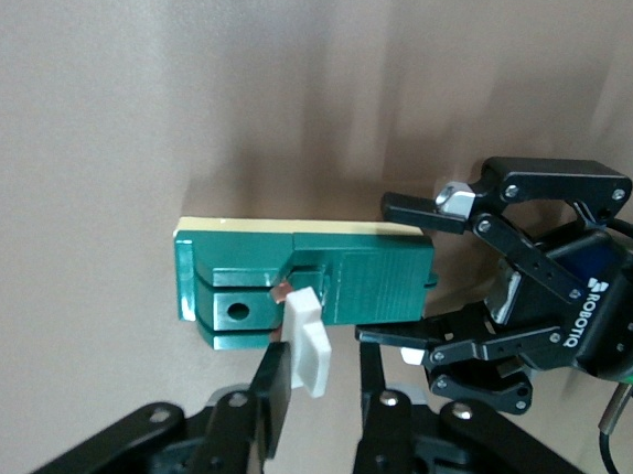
Question: which direction should the robot hand go, and how much, to face the white handle seen at (307,340) straight on
[millimeters] Leave out the unit. Use signs: + is left and up.
Answer: [5, 17]

Question: What's the distance to the white handle seen at (307,340) from the camera position? [millimeters] Leave out the unit.
Answer: 151

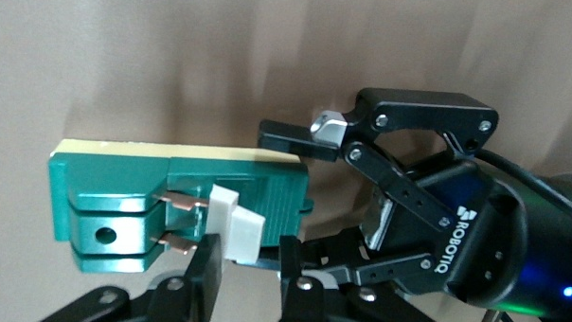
Question: which direction should the robot hand go, and how much, to face the white handle seen at (237,225) straight on
[millimeters] Leave out the unit. Use signs: + is left and up.
Answer: [4, 20]

Question: What's the distance to the white handle seen at (237,225) from the camera position? [millimeters] Leave out the unit.
Answer: 152

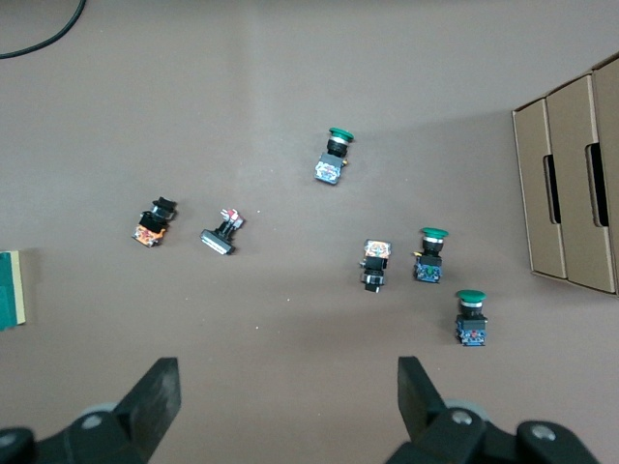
Question: What's the distance to the green-capped pushbuttons seen at (427,254) from the camera position? [millimeters] Leave out the unit.
Answer: 554

